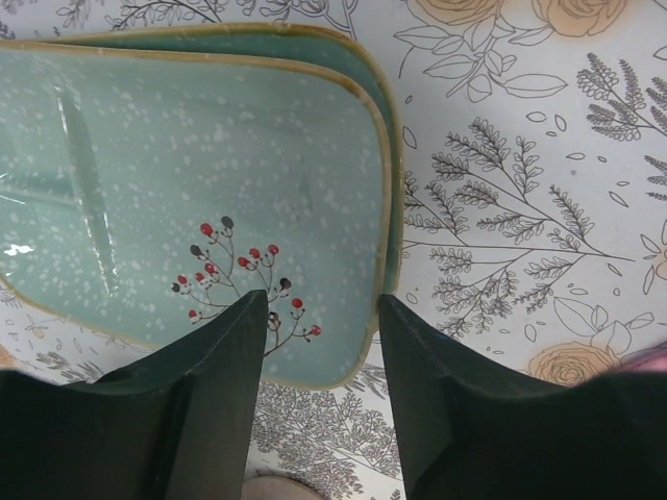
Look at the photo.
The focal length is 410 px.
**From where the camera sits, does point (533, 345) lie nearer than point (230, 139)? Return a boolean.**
False

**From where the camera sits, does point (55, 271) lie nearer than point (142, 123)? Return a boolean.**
False

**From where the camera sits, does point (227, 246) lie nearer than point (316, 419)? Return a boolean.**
True

